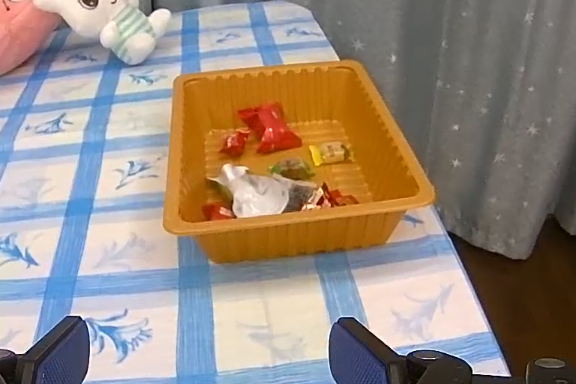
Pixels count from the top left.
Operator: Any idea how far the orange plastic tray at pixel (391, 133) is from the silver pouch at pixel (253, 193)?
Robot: approximately 140 millimetres
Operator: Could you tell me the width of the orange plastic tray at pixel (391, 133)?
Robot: approximately 216 millimetres
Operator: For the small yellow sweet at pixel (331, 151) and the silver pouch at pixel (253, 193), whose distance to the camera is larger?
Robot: the small yellow sweet
